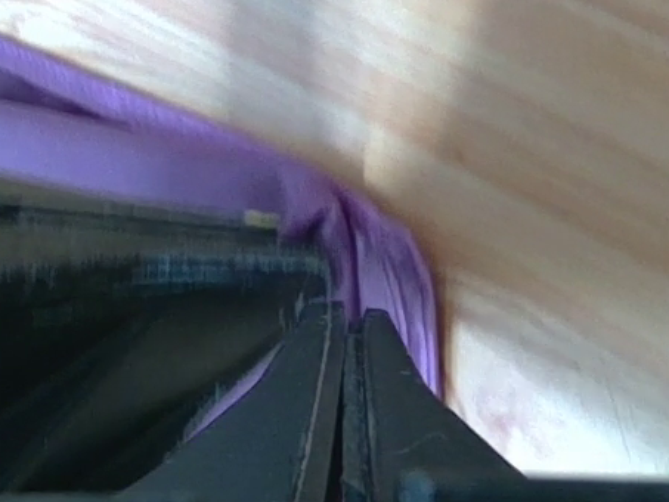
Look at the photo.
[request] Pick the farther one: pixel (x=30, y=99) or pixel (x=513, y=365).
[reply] pixel (x=30, y=99)
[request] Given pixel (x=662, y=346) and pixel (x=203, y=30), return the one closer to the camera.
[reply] pixel (x=662, y=346)
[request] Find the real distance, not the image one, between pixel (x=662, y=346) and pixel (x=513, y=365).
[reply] 2.7 cm
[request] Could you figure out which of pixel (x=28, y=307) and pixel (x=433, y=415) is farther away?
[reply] pixel (x=28, y=307)
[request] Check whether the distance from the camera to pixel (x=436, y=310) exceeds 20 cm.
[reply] no
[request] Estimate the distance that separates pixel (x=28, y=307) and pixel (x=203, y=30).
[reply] 7.0 cm
